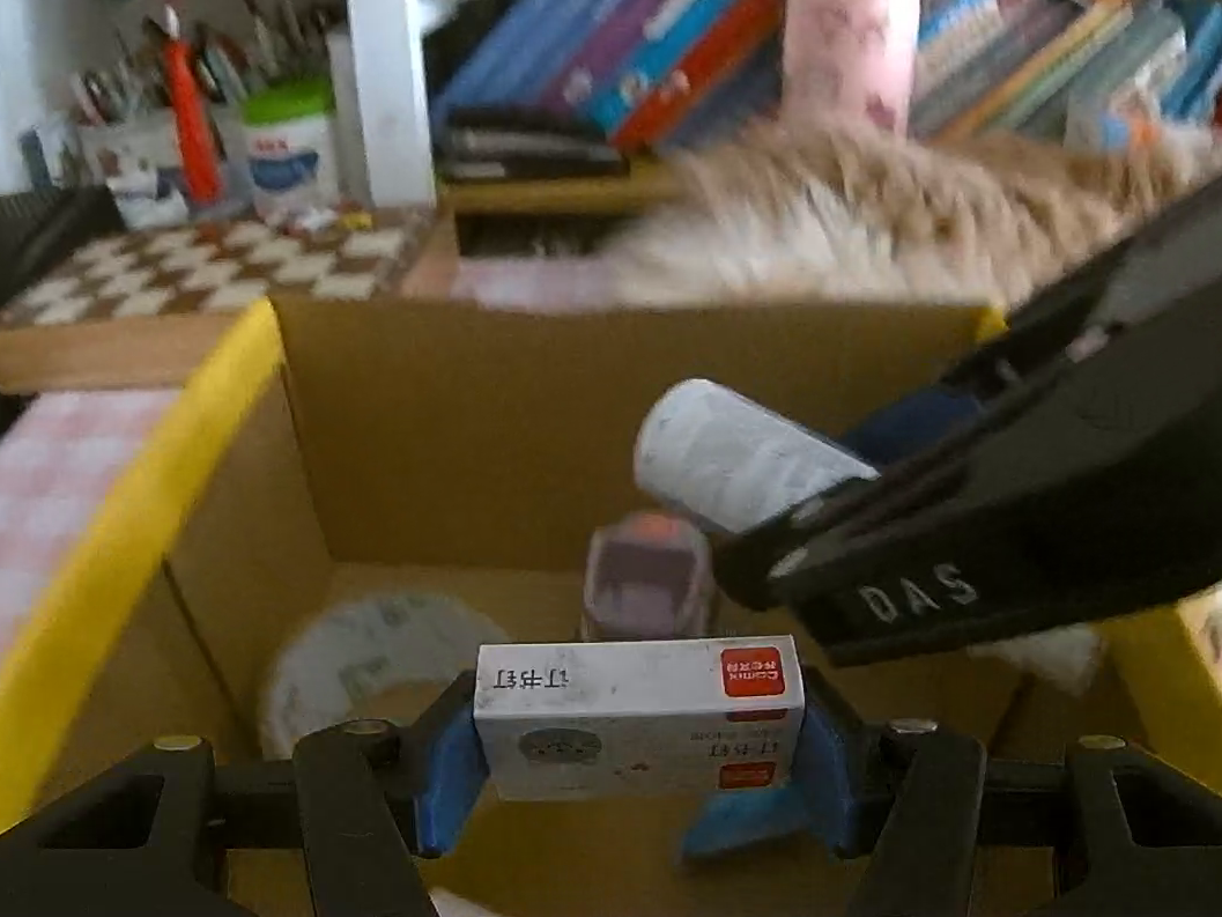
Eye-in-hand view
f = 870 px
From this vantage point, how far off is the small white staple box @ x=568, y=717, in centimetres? 11.4 cm
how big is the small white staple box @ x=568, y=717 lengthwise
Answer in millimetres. 45 mm
